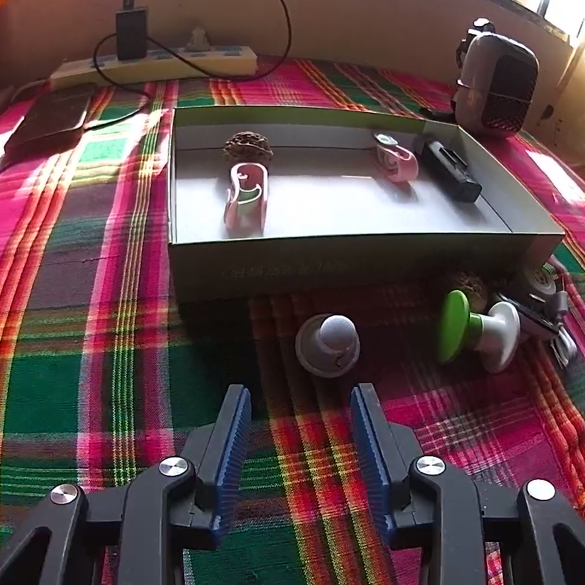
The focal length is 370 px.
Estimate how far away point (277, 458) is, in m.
0.128
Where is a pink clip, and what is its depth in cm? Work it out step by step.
Location: (246, 199)
Edge pixels: (227, 194), (267, 199)
Apparent size = √((267 - 227)² + (199 - 194)²) = 40 px
Physical size ≈ 2.3 cm
Distance = focal length · physical size / apparent size = 370 · 2.3 / 40 = 21.3 cm
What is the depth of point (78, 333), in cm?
14.6
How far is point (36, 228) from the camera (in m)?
0.184
